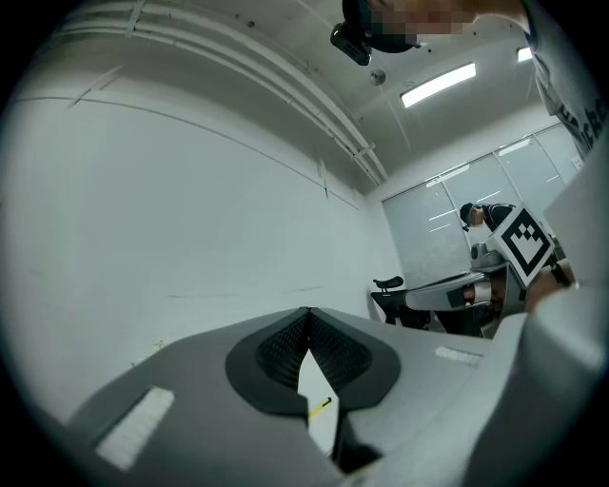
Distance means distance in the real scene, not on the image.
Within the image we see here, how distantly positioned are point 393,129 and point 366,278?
2.802 metres

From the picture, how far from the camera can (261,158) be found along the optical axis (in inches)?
40.09

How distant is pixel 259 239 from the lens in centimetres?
82.4

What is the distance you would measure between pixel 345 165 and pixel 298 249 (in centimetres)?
219.6

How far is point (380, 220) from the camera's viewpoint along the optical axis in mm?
2285

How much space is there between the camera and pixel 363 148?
167.4 cm

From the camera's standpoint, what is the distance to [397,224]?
2.106m

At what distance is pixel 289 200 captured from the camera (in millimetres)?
1103

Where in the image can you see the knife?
(322, 406)

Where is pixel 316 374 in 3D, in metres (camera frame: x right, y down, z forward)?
(0.066, 0.812, 0.685)

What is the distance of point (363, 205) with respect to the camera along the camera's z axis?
2320mm

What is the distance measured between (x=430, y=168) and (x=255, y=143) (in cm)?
255.2

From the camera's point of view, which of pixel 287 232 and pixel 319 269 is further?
pixel 319 269

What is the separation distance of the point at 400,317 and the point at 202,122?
2594 millimetres

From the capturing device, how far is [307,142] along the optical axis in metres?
1.694

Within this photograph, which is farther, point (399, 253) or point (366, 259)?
point (399, 253)

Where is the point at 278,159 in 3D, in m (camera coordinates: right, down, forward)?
(-0.239, -0.721, 1.156)

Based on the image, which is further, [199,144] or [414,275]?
[414,275]
